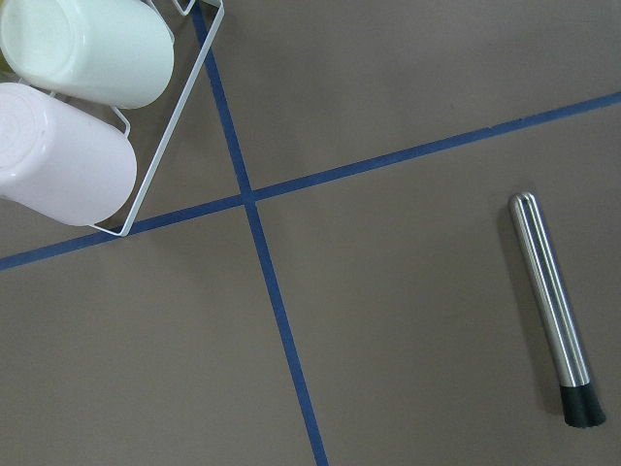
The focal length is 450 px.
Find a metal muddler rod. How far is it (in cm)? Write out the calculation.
Location: (583, 412)
Opposite edges: (514, 195), (587, 426)
Apparent size = sqrt((587 - 514)^2 + (426 - 195)^2) = 242 px
True size: about 20.9 cm
Distance from the camera = focal length * true size / apparent size = 450 * 20.9 / 242 = 38.9 cm
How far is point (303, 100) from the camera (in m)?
0.41
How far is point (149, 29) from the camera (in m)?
0.29
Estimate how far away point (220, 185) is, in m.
0.40
